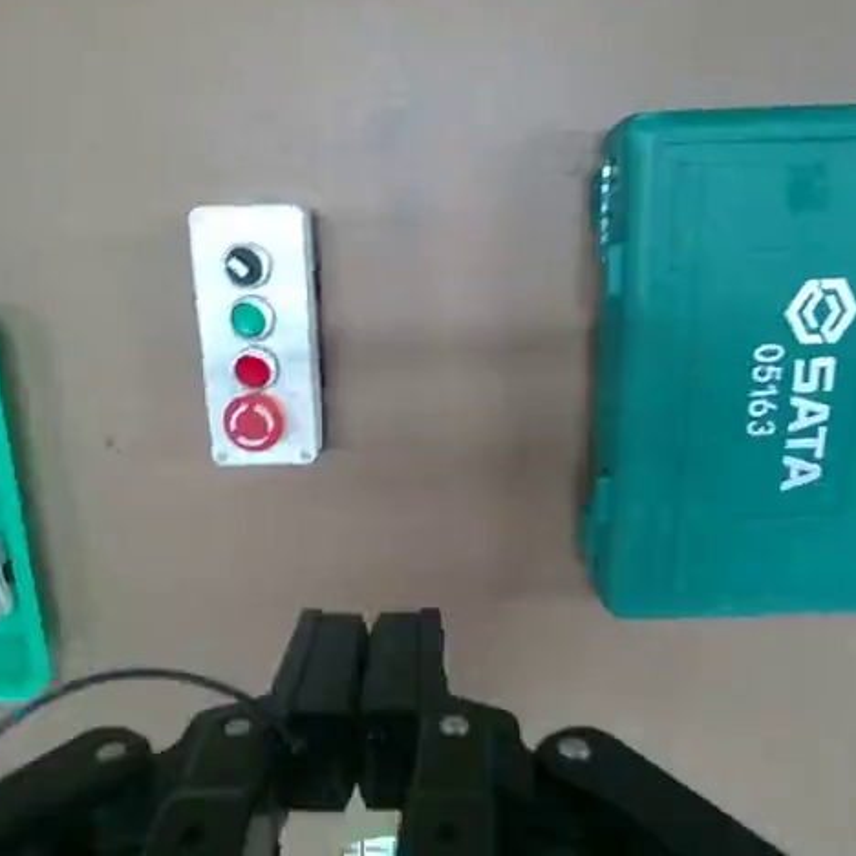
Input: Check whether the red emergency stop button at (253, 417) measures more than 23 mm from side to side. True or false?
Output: True
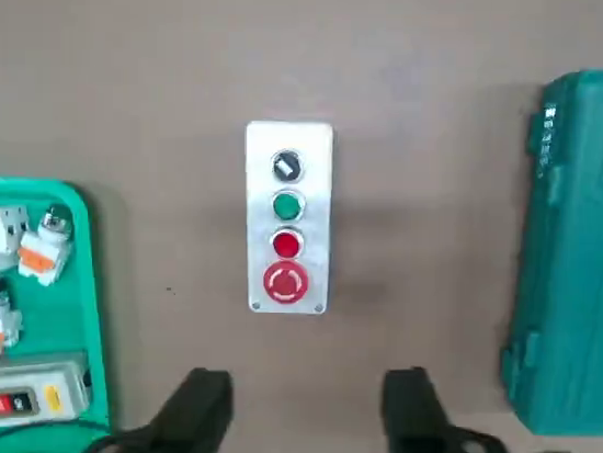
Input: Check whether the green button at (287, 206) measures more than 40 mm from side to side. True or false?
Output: False
